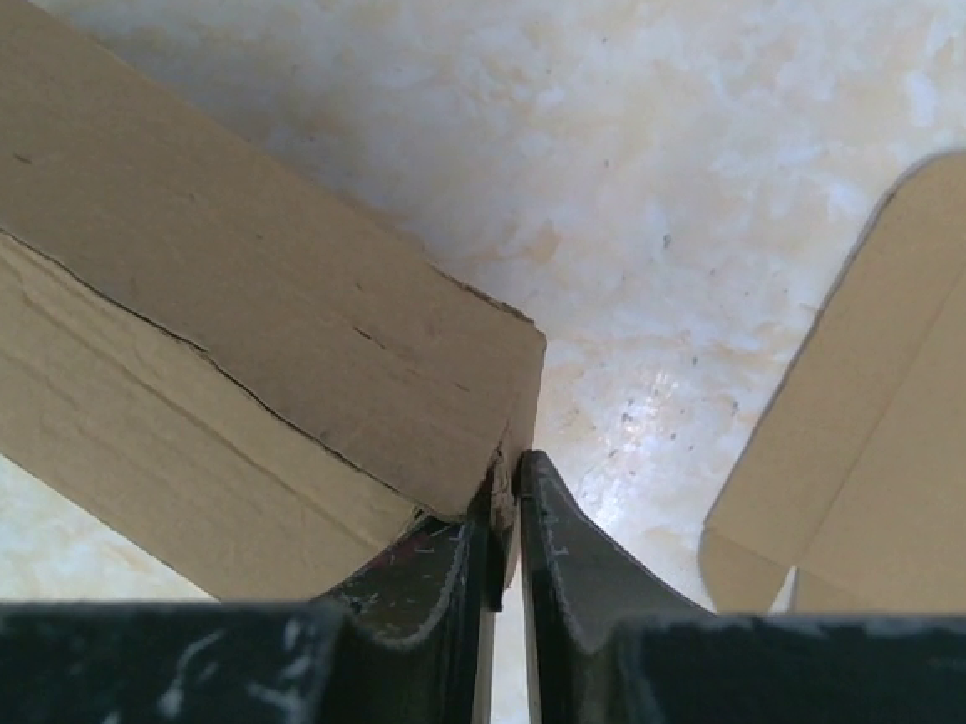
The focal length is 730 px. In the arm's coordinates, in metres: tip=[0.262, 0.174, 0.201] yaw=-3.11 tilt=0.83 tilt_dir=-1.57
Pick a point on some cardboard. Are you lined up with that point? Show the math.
Cardboard: pixel (146, 310)
Spot straight below the gripper: (502, 390)
Offset right in the picture ≈ -0.071 m
Offset up in the picture ≈ 0.030 m
Picture right, in the arm's axes = (cos(yaw), sin(yaw)) = (cos(-3.11), sin(-3.11)) = (-1.000, -0.032)
Picture up, in the arm's axes = (-sin(yaw), cos(yaw)) = (0.032, -1.000)
Move = offset right · picture right + offset up · picture up = -0.071 · (-1.000, -0.032) + 0.030 · (0.032, -1.000) = (0.072, -0.028) m
New position = tip + move = (0.262, 0.174) + (0.072, -0.028) = (0.334, 0.146) m
Length of the move = √(0.072² + (-0.028)²) = 0.077 m
Lined up (within 0.02 m)? 0.077 ≥ 0.02, so no
